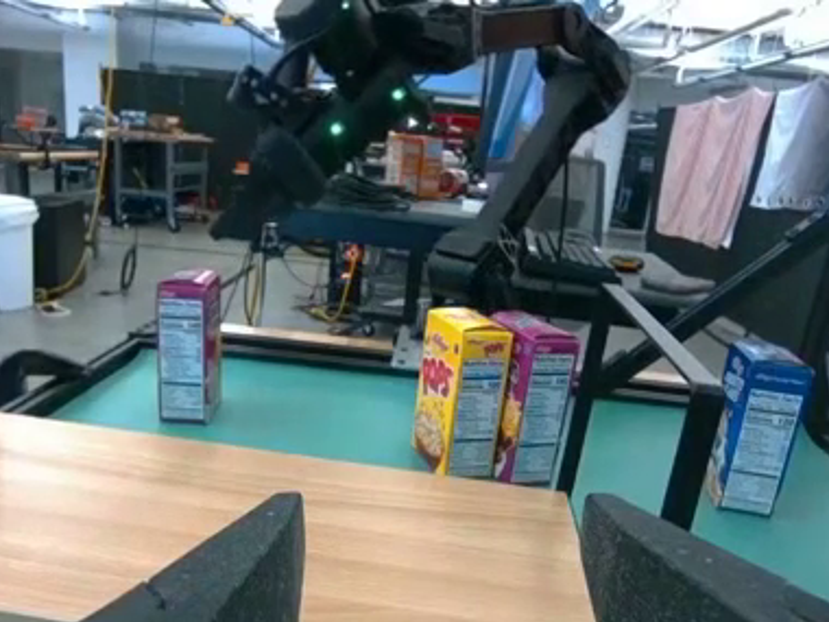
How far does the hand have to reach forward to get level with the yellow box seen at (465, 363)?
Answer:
approximately 383 mm
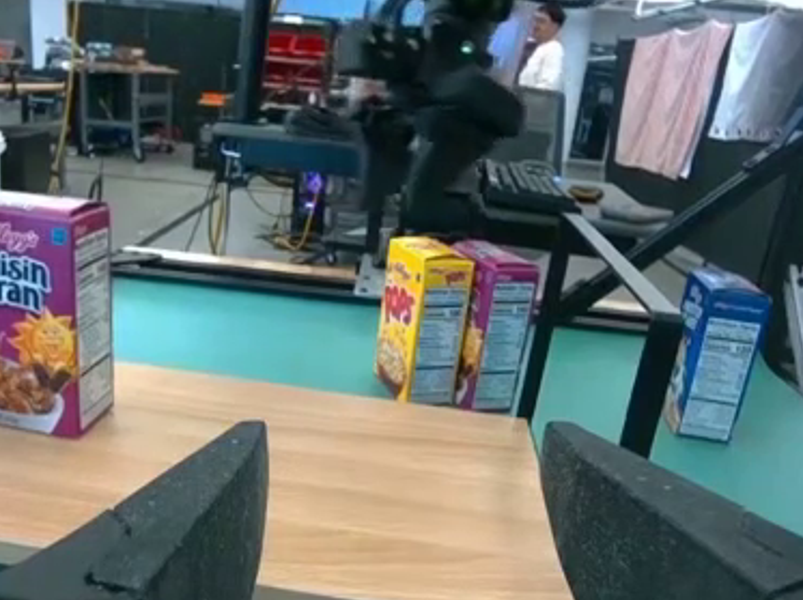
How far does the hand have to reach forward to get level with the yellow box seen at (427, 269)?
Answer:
approximately 384 mm
